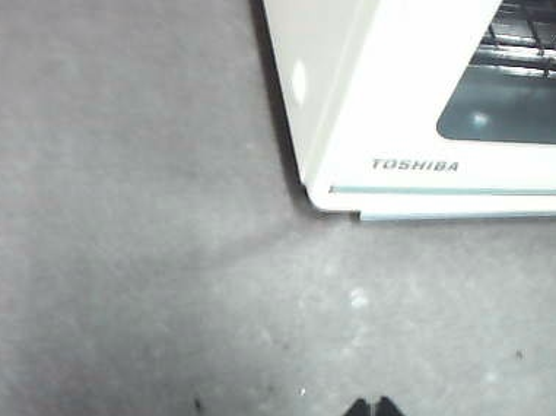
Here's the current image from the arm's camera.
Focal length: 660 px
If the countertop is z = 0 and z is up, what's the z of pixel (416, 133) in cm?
It's 7.2 centimetres up.

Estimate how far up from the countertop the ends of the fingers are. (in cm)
I'd estimate 13.5 centimetres.

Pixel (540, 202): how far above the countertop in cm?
It's 3.0 centimetres up.

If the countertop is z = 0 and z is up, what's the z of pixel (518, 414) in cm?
It's 0.0 centimetres up.

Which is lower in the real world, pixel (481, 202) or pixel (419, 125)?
It's pixel (481, 202).

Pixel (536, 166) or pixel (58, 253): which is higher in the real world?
It's pixel (536, 166).

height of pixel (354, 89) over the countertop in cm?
It's 9.3 centimetres up.

